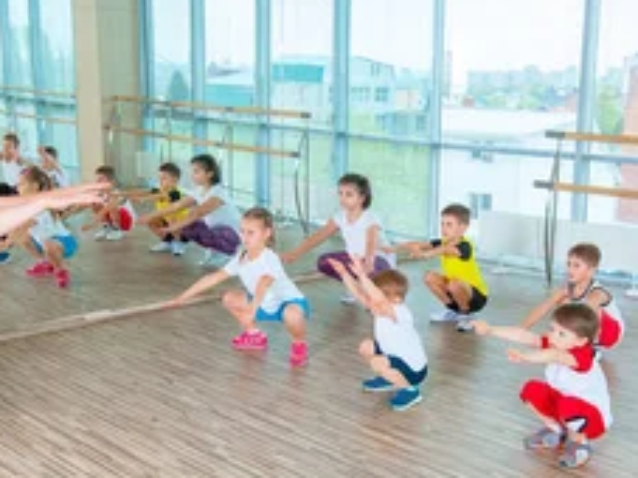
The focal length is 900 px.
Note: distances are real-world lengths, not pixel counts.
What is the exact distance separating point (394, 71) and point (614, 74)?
1834 millimetres

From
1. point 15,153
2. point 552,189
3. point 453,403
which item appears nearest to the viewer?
point 453,403

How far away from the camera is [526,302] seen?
20.3 ft

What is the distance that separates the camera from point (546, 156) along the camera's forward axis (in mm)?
7078

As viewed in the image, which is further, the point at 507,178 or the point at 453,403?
the point at 507,178

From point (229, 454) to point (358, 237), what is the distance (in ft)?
7.62

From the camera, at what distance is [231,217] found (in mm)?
6847

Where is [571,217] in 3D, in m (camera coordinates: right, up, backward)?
(2.00, 0.17, -6.93)

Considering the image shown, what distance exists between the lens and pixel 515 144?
7289mm

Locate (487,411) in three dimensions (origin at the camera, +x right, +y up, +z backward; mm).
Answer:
(789, -805, -4088)

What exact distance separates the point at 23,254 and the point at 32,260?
4.9 inches

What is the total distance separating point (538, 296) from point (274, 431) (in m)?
3.05

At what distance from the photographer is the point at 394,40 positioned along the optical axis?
7505 mm

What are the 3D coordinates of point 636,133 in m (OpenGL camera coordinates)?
(2.38, 0.79, -6.56)

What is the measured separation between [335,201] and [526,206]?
1.55 m

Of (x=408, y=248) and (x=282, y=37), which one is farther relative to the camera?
(x=282, y=37)

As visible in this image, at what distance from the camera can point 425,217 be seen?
7809 millimetres

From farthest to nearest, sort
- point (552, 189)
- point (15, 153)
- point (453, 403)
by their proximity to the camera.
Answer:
1. point (552, 189)
2. point (15, 153)
3. point (453, 403)

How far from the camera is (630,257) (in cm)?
629

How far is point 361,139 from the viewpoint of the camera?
25.0ft

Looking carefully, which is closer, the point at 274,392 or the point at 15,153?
the point at 274,392

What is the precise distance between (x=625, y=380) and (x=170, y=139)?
3632mm

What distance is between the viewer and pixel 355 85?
7533 millimetres
